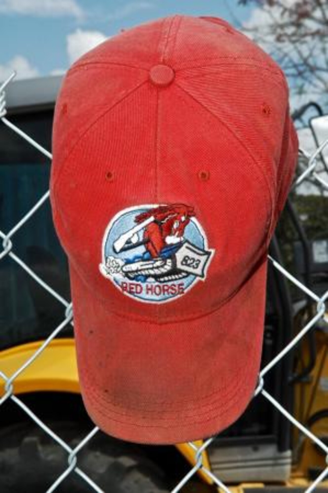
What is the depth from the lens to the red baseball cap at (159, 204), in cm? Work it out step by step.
Edges: (172, 16), (172, 444)
Real span parallel to the image plane ~ 28.4 cm
Span in the image = 444 - 16 = 428 px
Focal length ~ 1390 px
Distance = focal length * real span / span in the image = 1390 * 28.4 / 428 = 92.2 cm
